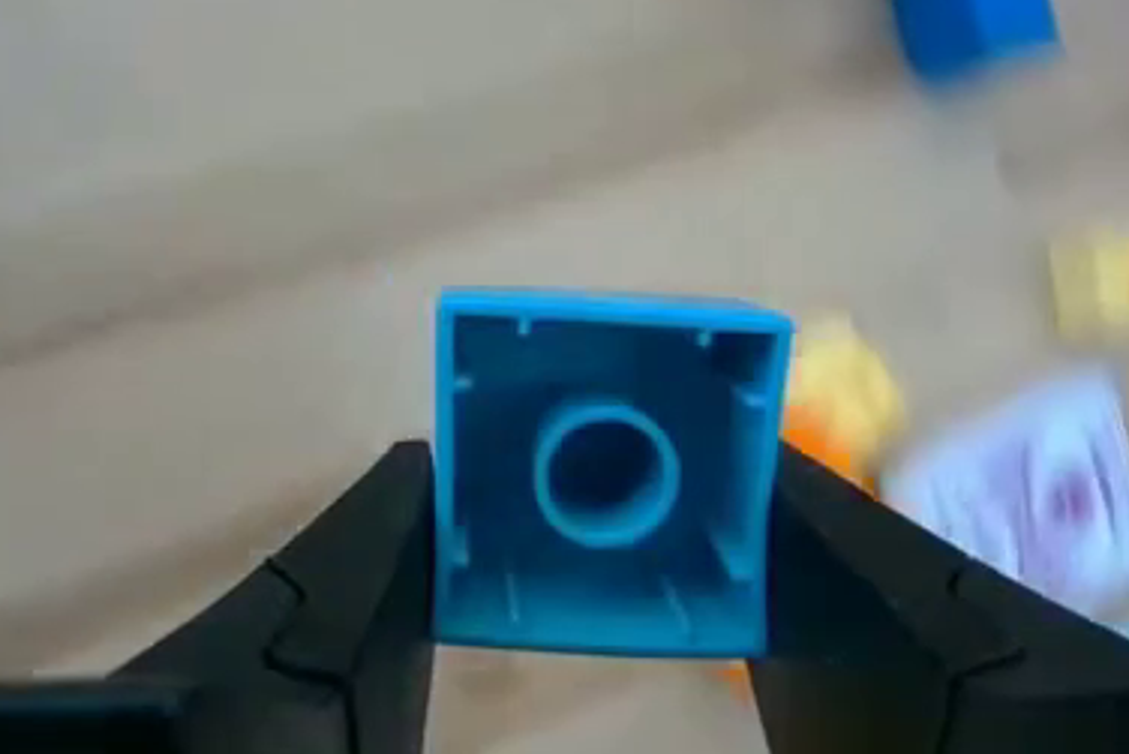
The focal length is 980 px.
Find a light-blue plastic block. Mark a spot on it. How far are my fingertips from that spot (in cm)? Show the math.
Where the fingertips would meet: pixel (588, 476), depth ≈ 11.0 cm
Light-blue plastic block: pixel (605, 389), depth ≈ 9.8 cm
Forward = object depth - fingertip depth = 9.8 - 11.0 = -1.2 cm
Right of the fingertips ≈ 0.1 cm
Down from the fingertips ≈ -1.1 cm
Straight-line distance = √(forward² + right² + down²) = √((-1.2)² + 0.1² + (-1.1)²) = 1.6 cm
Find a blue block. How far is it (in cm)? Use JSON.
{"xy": [974, 10], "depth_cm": 29.4}
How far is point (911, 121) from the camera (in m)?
0.321
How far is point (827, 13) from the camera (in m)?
0.314
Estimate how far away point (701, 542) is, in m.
0.097
